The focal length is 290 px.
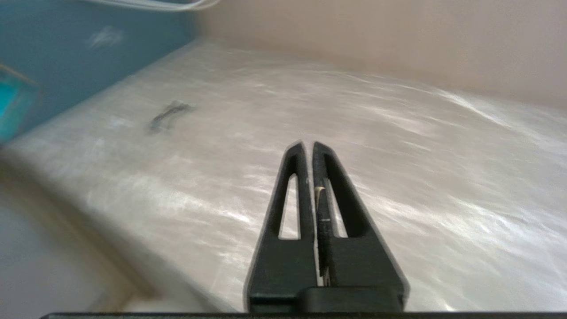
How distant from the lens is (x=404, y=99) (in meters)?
0.521

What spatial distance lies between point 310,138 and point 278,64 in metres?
0.278

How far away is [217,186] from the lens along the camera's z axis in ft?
1.287

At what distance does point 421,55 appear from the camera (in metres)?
0.527

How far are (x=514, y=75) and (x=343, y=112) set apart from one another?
0.926ft

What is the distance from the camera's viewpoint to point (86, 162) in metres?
0.444

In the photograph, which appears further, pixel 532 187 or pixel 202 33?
pixel 202 33

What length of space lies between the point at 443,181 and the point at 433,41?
0.275m

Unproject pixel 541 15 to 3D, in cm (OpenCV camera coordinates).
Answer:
(36.5, -20.5, 39.9)

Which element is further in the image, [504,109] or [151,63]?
[151,63]

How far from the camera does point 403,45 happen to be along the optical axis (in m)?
0.535

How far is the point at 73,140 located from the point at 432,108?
623mm

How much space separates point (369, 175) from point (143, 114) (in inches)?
16.58

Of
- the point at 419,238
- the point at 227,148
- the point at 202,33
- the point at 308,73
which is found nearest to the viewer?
the point at 419,238

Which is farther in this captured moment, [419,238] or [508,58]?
[508,58]

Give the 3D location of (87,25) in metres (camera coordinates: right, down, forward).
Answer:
(-0.336, -0.229, 0.482)

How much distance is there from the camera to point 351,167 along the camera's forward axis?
1.321ft

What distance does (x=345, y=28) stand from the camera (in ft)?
1.905

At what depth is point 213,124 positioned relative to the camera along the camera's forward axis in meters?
0.499

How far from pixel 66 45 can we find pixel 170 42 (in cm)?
20.9

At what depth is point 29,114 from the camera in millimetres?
463

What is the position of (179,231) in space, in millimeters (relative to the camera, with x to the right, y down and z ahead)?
(-127, 86, 345)

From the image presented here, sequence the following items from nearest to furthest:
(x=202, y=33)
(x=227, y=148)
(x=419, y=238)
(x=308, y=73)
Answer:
(x=419, y=238), (x=227, y=148), (x=308, y=73), (x=202, y=33)
